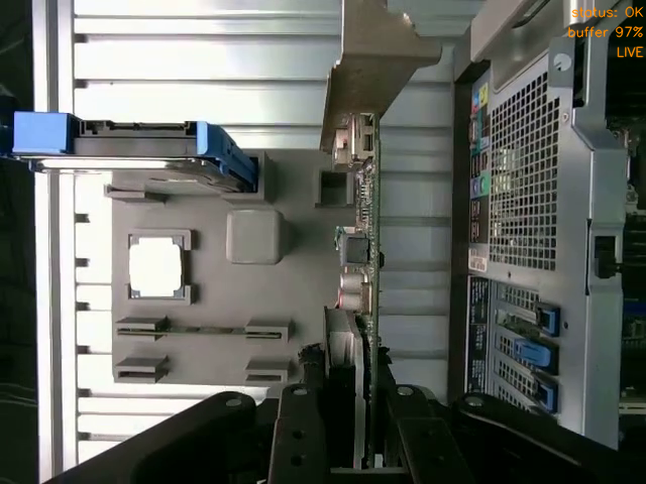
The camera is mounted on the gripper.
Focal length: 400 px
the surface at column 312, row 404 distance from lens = 3.9 inches
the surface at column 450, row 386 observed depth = 13.6 inches
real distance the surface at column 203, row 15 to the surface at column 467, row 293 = 13.3 inches
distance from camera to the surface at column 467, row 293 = 13.3 inches
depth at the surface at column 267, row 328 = 12.9 inches
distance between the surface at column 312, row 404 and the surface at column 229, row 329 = 10.0 inches
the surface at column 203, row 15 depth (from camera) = 13.8 inches
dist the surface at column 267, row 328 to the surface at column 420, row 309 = 5.3 inches
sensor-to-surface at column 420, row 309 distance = 13.9 inches
